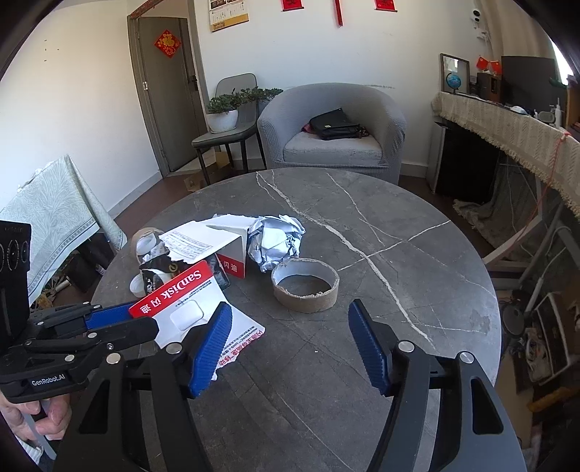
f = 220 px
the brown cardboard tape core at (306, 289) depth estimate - 8 inches.
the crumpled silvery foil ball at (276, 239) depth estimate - 7 inches.
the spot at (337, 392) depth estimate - 5 inches.
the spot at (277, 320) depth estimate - 7 inches.
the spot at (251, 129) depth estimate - 50 inches.
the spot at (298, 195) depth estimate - 13 inches.
